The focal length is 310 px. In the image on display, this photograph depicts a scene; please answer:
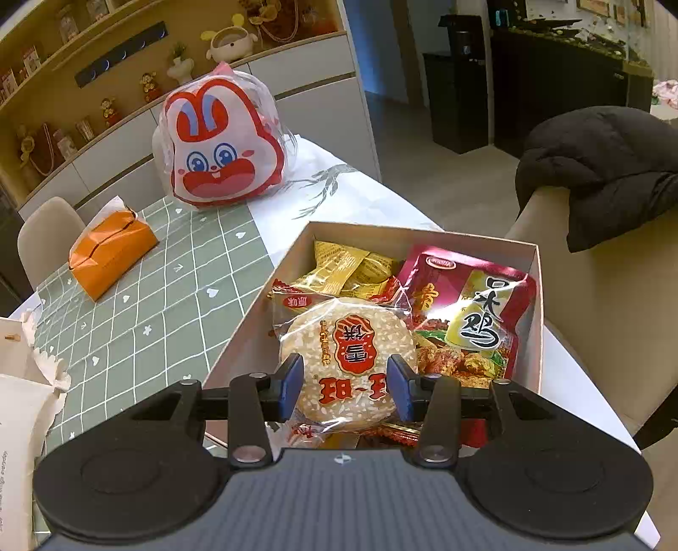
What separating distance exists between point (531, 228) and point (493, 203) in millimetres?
1210

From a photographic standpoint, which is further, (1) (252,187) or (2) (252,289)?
(1) (252,187)

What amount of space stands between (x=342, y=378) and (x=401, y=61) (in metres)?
3.13

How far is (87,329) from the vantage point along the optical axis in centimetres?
36.3

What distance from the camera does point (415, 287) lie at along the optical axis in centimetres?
21.2

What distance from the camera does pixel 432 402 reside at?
0.258ft

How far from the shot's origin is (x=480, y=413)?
83mm

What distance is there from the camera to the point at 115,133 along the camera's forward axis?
0.91m

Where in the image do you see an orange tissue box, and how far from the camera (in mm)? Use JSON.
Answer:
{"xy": [110, 250], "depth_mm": 400}

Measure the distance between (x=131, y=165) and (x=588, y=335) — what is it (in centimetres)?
155.8

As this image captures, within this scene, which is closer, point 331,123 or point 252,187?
point 252,187

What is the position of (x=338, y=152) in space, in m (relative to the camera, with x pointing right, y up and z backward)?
(-0.020, 0.608, -1.347)

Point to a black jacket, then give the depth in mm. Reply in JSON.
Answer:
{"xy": [601, 169], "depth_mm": 318}

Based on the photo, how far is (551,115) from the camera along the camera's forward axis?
53.20 inches

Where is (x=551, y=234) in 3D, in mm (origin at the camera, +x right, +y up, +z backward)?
(365, 91, -463)

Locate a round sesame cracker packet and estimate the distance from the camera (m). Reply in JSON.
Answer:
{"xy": [351, 339], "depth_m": 0.148}

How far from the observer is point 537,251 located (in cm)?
19.5

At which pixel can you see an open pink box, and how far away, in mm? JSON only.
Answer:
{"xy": [423, 235], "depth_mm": 238}

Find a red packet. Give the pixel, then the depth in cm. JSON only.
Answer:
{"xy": [479, 309], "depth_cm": 19.2}

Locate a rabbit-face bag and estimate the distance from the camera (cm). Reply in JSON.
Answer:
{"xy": [220, 148], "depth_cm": 40.6}

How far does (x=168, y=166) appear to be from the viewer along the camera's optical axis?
438 millimetres

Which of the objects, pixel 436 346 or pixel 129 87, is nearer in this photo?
pixel 436 346

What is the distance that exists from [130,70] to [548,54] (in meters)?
2.12
